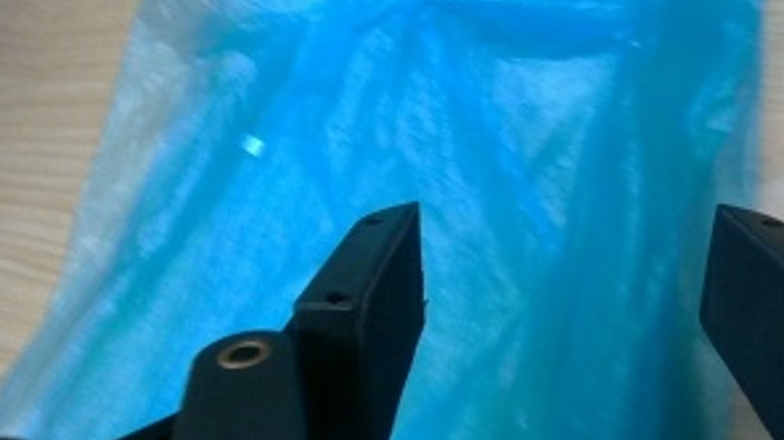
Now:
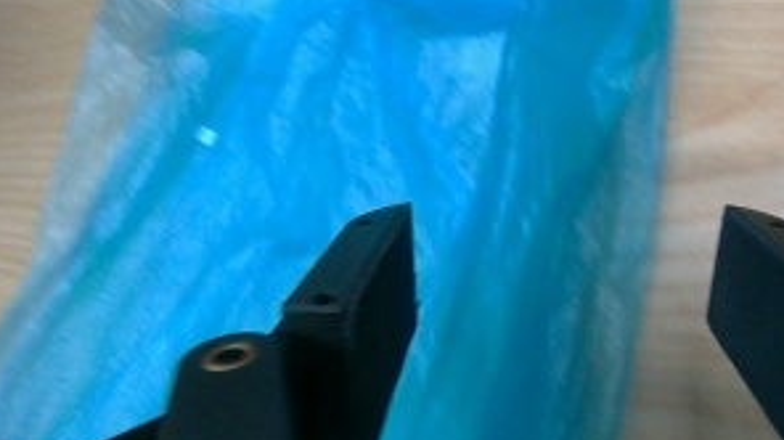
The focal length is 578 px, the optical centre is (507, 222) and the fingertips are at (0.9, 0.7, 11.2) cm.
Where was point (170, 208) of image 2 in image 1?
[218, 223]
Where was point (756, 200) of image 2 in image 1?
out of view
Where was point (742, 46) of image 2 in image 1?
out of view
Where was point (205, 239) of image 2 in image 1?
[258, 260]
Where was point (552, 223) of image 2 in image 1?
[647, 264]
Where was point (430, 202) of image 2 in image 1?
[513, 235]
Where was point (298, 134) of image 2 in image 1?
[357, 151]
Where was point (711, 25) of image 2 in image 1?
out of view
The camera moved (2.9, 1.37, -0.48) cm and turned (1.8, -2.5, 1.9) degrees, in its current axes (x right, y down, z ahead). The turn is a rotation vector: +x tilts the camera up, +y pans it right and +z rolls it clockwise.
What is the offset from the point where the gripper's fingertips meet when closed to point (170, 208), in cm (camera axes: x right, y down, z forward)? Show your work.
Same point in image 1: (218, 223)
Lens distortion: small
Corrected for the turn = (218, 223) rotated by (-1.8, 2.5, -1.9) degrees = (249, 250)
Shift in x = 249 − 170 = 79 px
Pixels from centre = 249 − 507 = -258 px
Depth = (focal length × move right − pixels from centre × move ahead) ÷ shift = (578 × 2.9 − (-258) × (-0.48)) ÷ 79 = (1676.2 − 123.84) ÷ 79 = 1552.36 ÷ 79 = 19.7 cm
Right of the camera = (x − centre x) × depth ÷ focal length = (170 − 507) × 19.7 ÷ 578 = -11.5 cm
Down from the camera = (y − centre y) × depth ÷ focal length = (208 − 222) × 19.7 ÷ 578 = -0.5 cm
From the fingertips = (right, down, depth) − fingertips = (-11.5, -0.5, 19.7) − (0.9, 0.7, 11.2) = (-12.4, -1.2, 8.5) cm
Between the fingers? no
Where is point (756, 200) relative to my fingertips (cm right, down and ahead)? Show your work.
Same point in image 1: out of view, so can't triangulate
Estimated depth ≈ 13.4 cm
Right of the camera = (x − centre x) × depth ÷ focal length = (756 − 507) × 13.4 ÷ 578 = 5.8 cm
Down from the camera = (y − centre y) × depth ÷ focal length = (200 − 222) × 13.4 ÷ 578 = -0.5 cm
From the fingertips = (right, down, depth) − fingertips = (5.8, -0.5, 13.4) − (0.9, 0.7, 11.2) = (4.9, -1.2, 2.2) cm
Between the fingers? no
